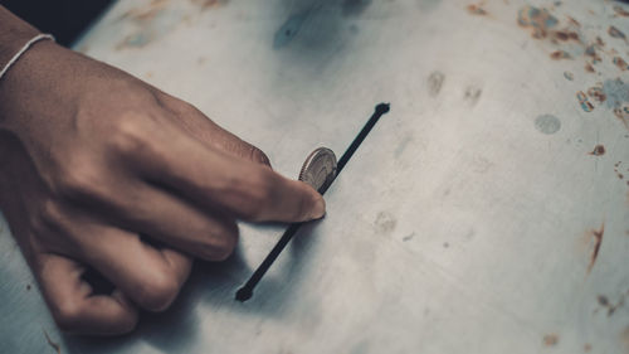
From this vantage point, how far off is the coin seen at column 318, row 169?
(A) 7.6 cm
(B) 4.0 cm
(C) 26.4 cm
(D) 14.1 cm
C
